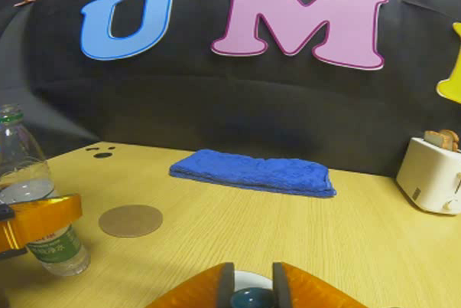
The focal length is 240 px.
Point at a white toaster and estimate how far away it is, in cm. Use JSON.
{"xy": [438, 176], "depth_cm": 40.6}
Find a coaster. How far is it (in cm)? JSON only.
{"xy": [132, 220], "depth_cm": 35.0}
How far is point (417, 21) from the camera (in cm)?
37.9
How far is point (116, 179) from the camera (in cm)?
48.4
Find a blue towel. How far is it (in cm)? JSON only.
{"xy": [292, 176], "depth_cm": 53.9}
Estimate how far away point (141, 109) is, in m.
0.64
